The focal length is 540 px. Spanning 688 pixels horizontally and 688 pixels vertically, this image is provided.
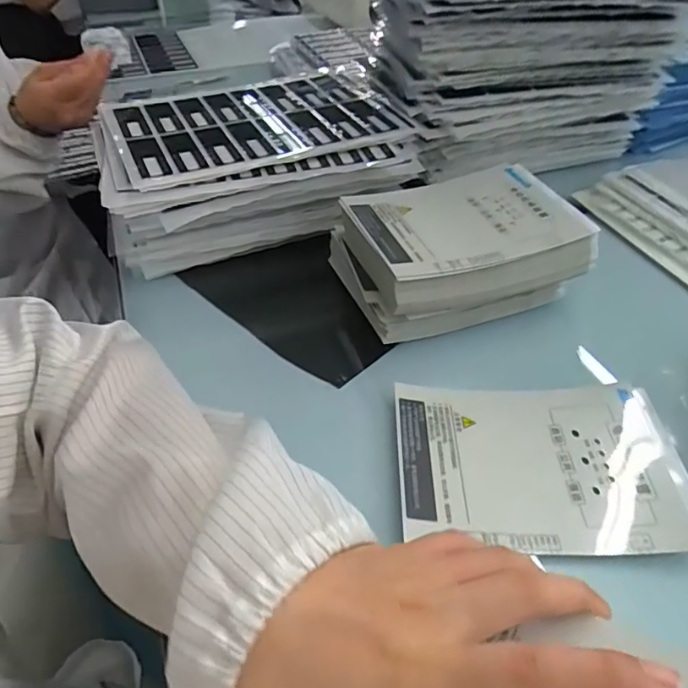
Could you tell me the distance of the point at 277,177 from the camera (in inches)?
19.30

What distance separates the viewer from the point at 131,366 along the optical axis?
0.326m

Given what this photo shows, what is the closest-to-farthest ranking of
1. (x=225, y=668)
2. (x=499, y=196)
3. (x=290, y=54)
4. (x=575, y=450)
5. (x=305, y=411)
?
(x=225, y=668) → (x=575, y=450) → (x=305, y=411) → (x=499, y=196) → (x=290, y=54)

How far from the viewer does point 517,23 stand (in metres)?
0.498

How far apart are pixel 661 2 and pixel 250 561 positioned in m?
0.582

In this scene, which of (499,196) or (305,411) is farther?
(499,196)

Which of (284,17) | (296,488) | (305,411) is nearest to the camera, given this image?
(296,488)

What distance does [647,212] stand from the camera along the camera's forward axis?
0.580 m

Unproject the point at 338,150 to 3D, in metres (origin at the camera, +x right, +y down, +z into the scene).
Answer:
(-0.005, -0.187, 0.517)

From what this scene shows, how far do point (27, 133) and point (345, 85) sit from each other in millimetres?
377

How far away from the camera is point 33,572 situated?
2.207ft

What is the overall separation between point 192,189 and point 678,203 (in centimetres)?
50.3

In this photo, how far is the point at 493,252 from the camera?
0.433 m

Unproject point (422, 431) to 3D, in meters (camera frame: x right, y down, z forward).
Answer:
(0.056, 0.062, 0.383)

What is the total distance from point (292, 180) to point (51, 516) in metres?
0.334

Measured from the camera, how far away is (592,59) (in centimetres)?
55.4

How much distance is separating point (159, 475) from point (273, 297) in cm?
35.1

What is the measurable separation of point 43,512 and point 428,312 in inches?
11.83

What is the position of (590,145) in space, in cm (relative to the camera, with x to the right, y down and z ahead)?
(30.0, -24.1, 65.4)

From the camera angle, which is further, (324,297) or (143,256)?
(324,297)

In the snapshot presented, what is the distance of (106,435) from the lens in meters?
0.271

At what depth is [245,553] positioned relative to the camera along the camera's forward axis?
0.211 m
